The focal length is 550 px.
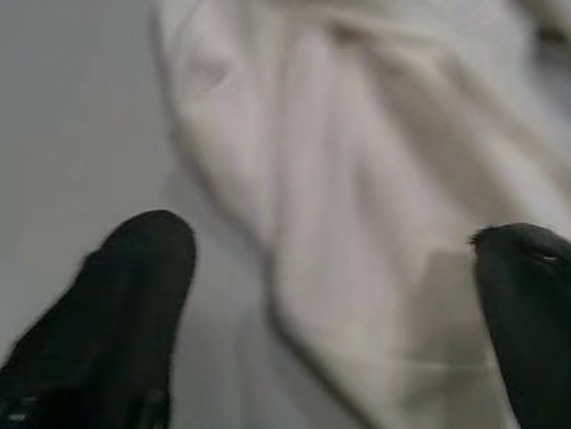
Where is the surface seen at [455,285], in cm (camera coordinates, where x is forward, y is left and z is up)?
(11.6, -3.5, -1.5)

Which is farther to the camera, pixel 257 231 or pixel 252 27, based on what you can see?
pixel 252 27

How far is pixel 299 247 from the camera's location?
0.129m

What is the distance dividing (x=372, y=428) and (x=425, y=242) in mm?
41

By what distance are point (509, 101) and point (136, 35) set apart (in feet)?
0.449

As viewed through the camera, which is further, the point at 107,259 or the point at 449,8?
the point at 449,8

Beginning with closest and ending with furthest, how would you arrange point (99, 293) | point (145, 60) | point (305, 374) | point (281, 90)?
point (99, 293) → point (305, 374) → point (281, 90) → point (145, 60)

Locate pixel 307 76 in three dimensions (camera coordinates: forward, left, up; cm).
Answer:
(15.4, -0.6, 3.8)

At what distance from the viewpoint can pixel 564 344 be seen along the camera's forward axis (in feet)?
0.237

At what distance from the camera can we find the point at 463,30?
0.157m

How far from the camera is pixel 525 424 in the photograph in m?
0.082

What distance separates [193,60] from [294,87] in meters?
0.042

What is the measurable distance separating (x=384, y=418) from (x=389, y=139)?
66 mm

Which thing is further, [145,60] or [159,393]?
[145,60]

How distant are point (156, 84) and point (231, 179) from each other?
0.064m

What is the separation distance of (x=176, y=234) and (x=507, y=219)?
0.232 feet

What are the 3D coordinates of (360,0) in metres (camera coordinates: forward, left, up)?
(0.160, -0.022, 0.062)

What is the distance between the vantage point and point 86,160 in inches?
6.70

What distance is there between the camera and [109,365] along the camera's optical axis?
6.4cm

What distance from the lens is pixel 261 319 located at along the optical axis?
0.131m

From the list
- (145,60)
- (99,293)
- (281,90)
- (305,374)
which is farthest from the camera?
(145,60)

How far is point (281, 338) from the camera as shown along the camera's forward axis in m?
0.127

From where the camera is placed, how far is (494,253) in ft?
0.309
